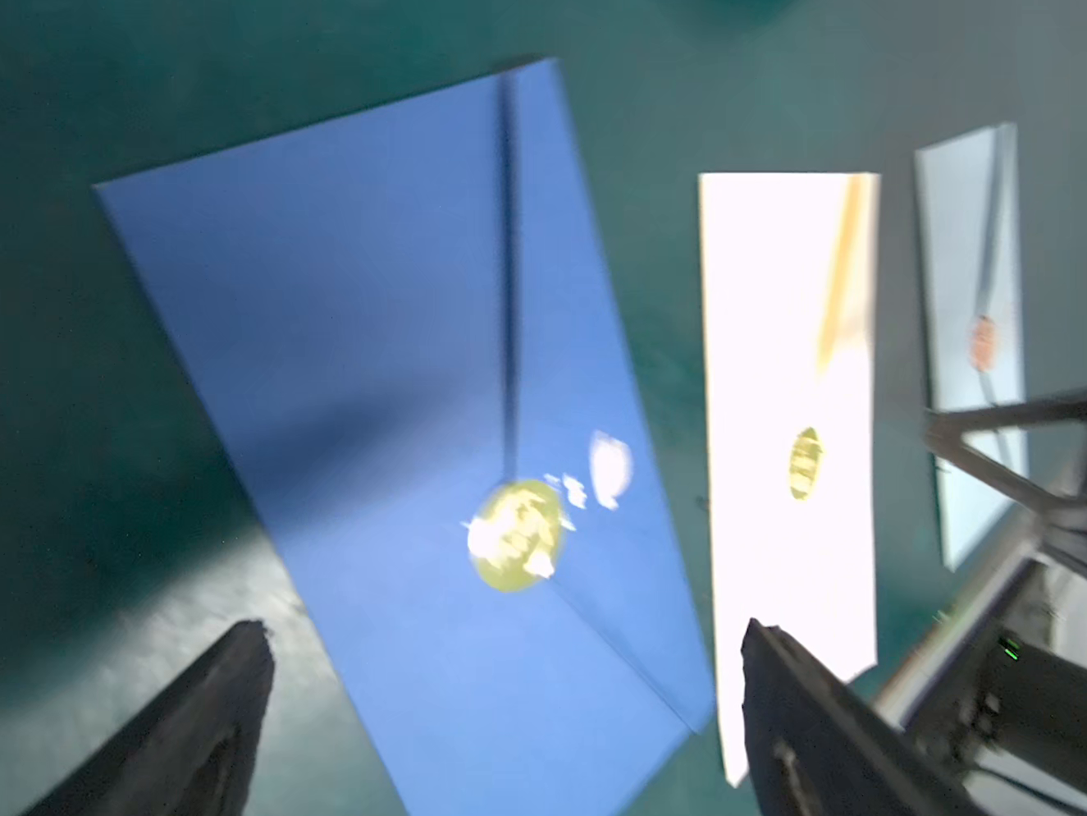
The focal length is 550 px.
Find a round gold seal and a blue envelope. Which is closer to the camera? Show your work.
Round gold seal: at (515, 534), depth: about 15.7 cm
Blue envelope: at (413, 346), depth: about 13.6 cm
Compare the depths: 13.6 < 15.7
Closer to the camera: blue envelope
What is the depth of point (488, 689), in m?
0.16
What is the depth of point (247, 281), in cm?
11.6
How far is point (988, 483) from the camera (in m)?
0.24
